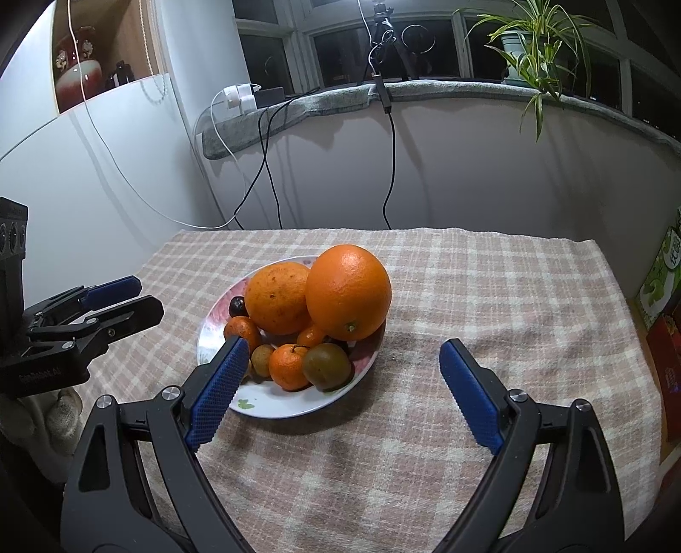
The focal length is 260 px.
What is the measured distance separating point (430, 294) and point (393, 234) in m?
0.122

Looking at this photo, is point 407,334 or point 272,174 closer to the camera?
point 407,334

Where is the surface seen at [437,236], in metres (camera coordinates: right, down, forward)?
(0.126, -0.043, 0.330)

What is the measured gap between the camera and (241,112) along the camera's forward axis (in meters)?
0.473

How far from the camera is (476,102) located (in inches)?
12.58

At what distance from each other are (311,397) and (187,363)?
16.6 centimetres

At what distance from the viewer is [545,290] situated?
0.221m

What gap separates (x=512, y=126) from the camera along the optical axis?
0.320m

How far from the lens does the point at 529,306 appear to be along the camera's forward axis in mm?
213

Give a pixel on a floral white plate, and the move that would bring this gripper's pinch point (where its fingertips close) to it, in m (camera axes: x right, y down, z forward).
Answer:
(277, 403), offset (-0.049, 0.064, 0.043)

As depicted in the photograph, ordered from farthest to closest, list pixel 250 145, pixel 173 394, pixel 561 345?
1. pixel 250 145
2. pixel 561 345
3. pixel 173 394

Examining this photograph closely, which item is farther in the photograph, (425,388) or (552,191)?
(552,191)

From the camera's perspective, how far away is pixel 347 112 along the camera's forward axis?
409mm

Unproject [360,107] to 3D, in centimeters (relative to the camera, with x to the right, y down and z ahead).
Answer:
(3.1, -27.9, 39.1)

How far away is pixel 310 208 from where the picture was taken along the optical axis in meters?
0.579

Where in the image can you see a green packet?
(662, 272)

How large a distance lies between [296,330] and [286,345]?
0.88 inches

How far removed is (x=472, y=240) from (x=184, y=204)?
63.6 cm

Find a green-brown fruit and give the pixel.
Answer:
(326, 366)

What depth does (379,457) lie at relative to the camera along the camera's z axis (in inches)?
5.77
